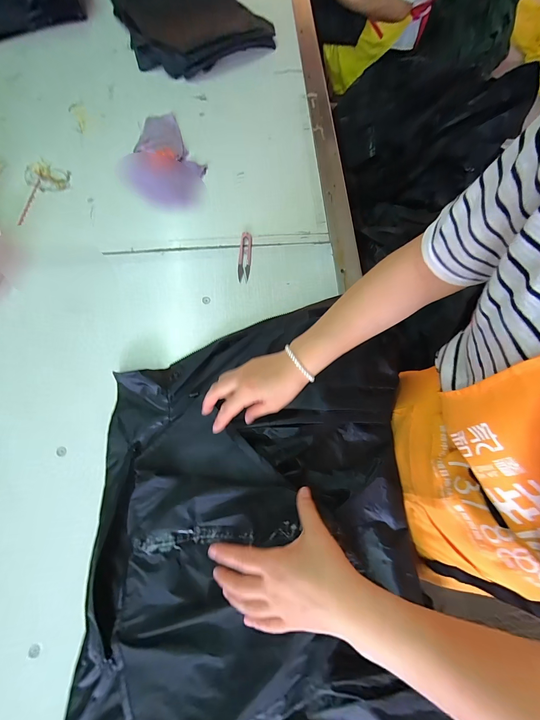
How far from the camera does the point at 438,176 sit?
1032 mm

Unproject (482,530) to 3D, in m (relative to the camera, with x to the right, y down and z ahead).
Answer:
(0.229, 0.183, 0.313)

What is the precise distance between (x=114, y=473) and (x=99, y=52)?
951mm

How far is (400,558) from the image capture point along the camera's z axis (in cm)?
40.2

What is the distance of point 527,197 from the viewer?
0.200 meters

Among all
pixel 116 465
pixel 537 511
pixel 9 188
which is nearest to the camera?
pixel 537 511

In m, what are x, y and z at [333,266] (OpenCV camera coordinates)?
(0.118, -0.177, 0.533)

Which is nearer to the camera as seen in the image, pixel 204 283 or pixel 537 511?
pixel 537 511

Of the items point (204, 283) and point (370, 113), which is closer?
point (204, 283)

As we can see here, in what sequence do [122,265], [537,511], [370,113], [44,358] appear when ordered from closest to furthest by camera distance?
[537,511] → [44,358] → [122,265] → [370,113]

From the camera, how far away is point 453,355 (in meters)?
0.327

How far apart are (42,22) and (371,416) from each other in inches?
48.67

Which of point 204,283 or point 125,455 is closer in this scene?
point 125,455

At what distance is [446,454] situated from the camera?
0.340m

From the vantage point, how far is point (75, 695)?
0.368m

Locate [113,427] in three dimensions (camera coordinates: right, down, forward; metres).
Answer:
(-0.240, 0.102, 0.444)

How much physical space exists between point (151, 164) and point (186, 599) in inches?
30.21

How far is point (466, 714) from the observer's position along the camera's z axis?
0.207 m

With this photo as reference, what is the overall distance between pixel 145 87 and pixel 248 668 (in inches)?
41.39

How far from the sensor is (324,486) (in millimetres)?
428

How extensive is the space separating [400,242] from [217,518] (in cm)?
79.0

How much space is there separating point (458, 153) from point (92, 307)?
4.276 ft

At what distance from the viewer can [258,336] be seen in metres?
0.479
